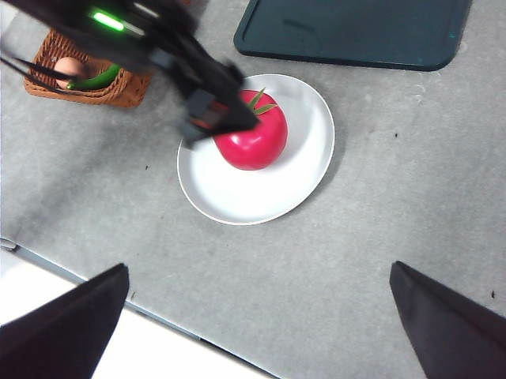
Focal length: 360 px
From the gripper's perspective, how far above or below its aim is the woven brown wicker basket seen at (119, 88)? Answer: The up/down offset of the woven brown wicker basket seen at (119, 88) from the tool axis, in the tool frame, is 28 mm up.
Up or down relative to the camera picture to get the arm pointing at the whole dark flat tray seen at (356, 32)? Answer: For the jaws to point directly at the whole dark flat tray seen at (356, 32), the camera frame direction is up.
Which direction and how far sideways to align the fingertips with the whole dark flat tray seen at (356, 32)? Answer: The TCP must translate sideways to align with the whole dark flat tray seen at (356, 32), by 112 mm to the right.
